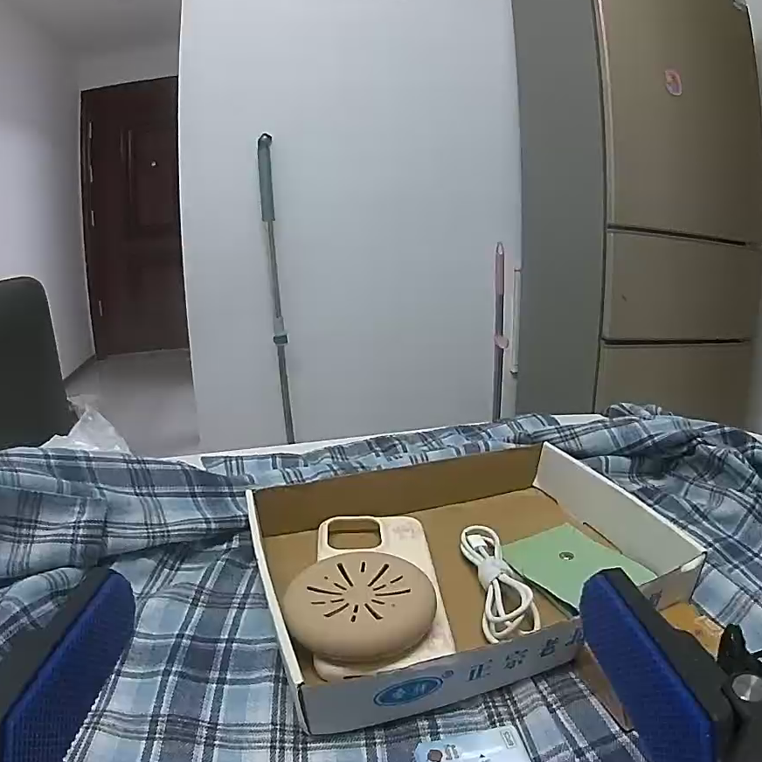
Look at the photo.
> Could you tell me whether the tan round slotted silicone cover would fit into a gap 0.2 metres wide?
Yes.
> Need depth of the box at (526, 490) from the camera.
0.429 metres.
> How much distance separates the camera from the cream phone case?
0.357 metres.
